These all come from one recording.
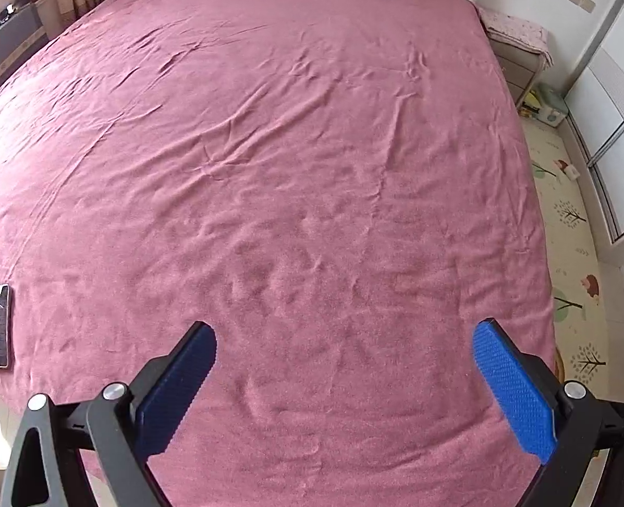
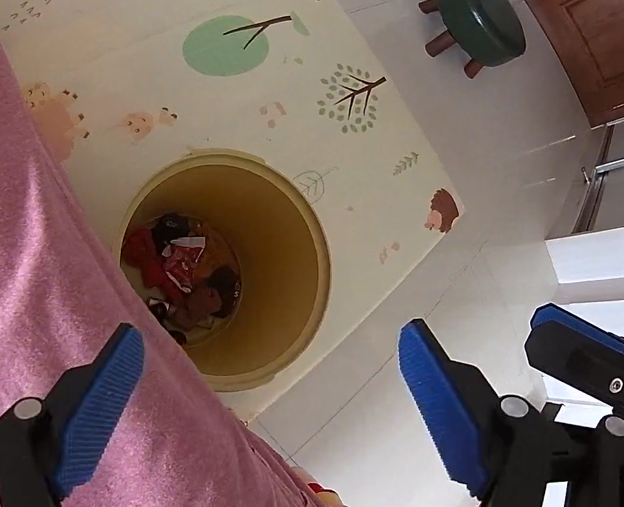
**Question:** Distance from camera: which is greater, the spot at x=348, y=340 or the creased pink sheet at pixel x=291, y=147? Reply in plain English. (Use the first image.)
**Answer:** It's the creased pink sheet at pixel x=291, y=147.

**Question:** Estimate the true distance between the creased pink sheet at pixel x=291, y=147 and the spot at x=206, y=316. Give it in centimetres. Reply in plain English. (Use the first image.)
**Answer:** Approximately 34.2 centimeters.

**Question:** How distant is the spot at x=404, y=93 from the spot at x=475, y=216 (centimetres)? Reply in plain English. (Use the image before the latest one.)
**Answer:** ~36.0 centimeters

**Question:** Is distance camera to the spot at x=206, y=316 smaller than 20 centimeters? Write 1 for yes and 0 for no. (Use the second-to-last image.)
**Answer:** 0

